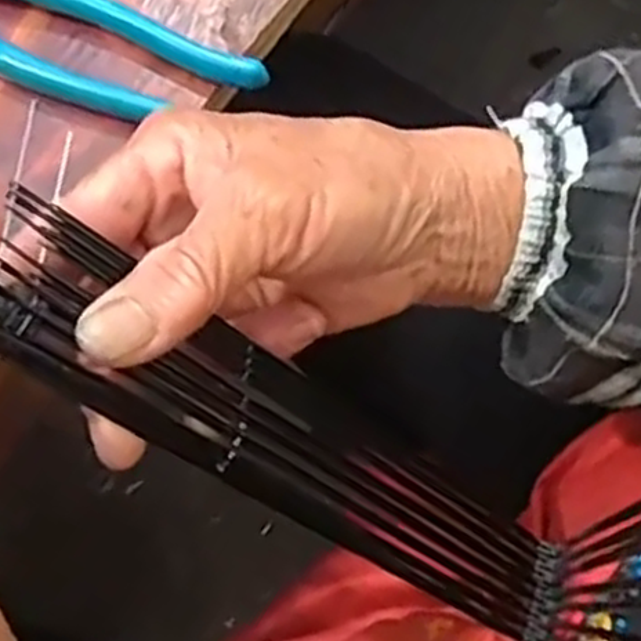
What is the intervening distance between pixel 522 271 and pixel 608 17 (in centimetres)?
107.6

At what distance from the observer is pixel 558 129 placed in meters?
0.284

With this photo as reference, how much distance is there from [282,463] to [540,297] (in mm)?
93

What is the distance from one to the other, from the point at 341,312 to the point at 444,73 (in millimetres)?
1018

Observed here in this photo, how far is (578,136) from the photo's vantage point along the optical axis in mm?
279

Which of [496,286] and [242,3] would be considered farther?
[242,3]

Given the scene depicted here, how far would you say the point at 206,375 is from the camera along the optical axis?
262 mm

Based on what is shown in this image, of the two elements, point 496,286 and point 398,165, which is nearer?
point 398,165

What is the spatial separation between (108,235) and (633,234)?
0.148 metres

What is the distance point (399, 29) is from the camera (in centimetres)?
122.2

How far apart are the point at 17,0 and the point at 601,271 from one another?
224 mm

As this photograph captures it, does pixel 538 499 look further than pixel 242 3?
Yes

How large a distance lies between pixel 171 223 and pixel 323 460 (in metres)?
0.083

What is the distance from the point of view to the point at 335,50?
1.662 feet

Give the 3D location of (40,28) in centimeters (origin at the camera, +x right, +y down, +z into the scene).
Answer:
(-10.1, -10.5, 33.5)

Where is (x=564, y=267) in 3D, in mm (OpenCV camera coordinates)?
(73, -16, 281)

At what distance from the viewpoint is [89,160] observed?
1.061ft

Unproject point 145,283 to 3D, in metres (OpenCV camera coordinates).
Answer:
(-0.044, -0.009, 0.239)

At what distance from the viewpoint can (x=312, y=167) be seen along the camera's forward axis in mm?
250

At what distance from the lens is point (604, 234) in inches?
10.59

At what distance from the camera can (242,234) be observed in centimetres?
23.9

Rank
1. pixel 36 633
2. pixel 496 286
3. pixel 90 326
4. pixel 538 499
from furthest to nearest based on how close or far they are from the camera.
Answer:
pixel 36 633 → pixel 538 499 → pixel 496 286 → pixel 90 326

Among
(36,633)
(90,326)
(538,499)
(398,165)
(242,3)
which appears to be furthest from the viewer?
(36,633)
